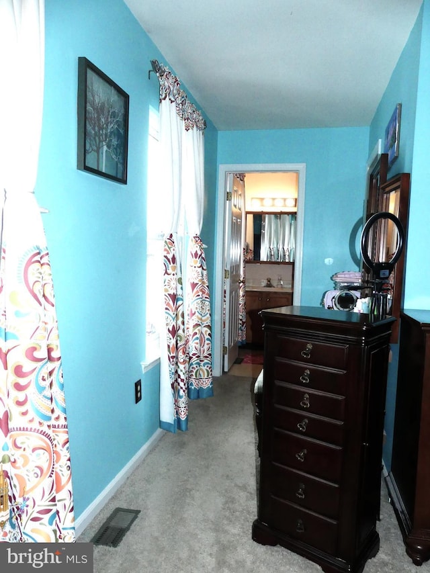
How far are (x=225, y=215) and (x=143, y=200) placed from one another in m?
2.00

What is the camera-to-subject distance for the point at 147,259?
105 inches

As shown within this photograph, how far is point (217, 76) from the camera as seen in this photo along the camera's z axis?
9.82ft

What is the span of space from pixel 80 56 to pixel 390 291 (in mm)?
1834

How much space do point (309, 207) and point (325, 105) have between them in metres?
1.01

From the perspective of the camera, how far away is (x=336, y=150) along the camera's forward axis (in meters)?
4.10

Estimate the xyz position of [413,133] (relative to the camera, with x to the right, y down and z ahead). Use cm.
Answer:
(99, -77, 211)

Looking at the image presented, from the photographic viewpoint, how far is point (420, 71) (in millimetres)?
2064

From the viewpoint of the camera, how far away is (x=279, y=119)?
3.91 metres

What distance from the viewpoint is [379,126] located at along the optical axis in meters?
3.36

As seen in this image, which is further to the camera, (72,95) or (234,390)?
(234,390)

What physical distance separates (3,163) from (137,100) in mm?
1301

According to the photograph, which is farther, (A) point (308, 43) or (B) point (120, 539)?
(A) point (308, 43)

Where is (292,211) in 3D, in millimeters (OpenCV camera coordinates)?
(1066, -1034, 5785)

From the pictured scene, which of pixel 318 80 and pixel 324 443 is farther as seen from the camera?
pixel 318 80

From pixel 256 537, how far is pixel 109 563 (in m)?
0.63

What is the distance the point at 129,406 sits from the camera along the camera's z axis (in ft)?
7.81

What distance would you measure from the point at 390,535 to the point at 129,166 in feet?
7.34

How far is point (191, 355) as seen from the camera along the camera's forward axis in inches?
128

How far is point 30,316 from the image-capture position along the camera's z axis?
4.26 feet

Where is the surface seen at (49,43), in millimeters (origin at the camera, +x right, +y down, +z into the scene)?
(-614, -901, 1560)

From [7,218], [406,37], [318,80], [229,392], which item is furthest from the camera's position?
[229,392]

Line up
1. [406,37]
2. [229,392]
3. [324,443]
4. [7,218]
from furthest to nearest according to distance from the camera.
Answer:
1. [229,392]
2. [406,37]
3. [324,443]
4. [7,218]
